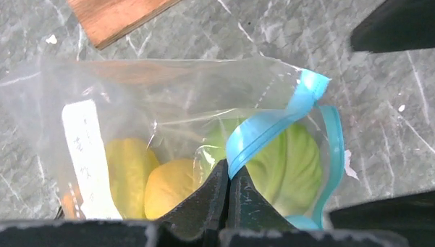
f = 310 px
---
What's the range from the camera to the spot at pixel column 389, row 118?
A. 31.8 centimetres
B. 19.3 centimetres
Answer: A
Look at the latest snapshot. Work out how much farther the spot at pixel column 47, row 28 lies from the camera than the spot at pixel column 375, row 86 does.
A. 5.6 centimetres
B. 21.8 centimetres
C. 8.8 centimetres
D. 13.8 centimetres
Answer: A
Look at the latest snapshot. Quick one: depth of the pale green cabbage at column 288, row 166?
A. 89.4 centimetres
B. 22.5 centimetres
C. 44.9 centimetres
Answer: B
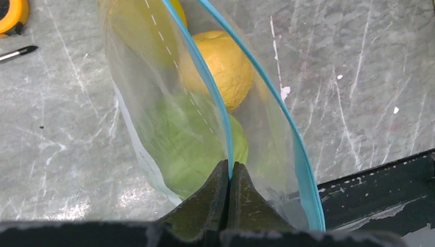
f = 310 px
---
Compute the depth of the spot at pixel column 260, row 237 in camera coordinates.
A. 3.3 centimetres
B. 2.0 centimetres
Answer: A
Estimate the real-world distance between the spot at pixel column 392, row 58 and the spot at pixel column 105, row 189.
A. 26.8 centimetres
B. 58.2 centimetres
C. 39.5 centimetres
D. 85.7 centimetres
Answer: C
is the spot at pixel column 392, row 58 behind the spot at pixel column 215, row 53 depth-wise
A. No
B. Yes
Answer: B
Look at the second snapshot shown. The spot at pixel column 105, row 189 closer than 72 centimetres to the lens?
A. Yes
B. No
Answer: A
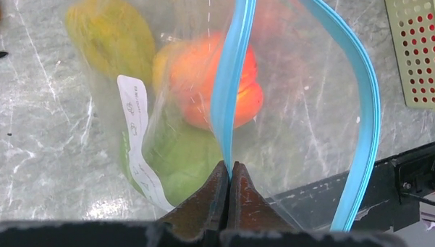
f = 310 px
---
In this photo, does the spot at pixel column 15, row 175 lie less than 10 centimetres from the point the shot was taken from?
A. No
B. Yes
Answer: A
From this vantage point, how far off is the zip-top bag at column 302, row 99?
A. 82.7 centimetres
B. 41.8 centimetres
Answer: B
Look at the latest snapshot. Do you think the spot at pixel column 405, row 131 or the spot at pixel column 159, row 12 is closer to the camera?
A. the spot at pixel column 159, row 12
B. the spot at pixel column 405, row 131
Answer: A
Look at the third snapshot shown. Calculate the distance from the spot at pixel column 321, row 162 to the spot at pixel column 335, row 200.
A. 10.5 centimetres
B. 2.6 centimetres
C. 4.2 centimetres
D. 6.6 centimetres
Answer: D
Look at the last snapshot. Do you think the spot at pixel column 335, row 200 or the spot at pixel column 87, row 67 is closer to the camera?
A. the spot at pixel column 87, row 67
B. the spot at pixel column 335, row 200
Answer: A
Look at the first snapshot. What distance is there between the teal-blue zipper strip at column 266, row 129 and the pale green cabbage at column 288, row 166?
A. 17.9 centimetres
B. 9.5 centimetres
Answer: B
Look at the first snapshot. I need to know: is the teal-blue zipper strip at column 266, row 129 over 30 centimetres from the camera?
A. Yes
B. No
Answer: B
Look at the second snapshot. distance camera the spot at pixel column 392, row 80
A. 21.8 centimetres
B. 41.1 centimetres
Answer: B
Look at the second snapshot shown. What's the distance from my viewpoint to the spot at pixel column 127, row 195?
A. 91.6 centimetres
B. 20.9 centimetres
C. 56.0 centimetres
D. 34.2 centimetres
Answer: D
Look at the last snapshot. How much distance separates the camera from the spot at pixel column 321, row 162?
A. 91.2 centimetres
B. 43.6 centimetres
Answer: B
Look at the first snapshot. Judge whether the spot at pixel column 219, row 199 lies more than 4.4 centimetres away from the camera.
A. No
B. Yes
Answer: B
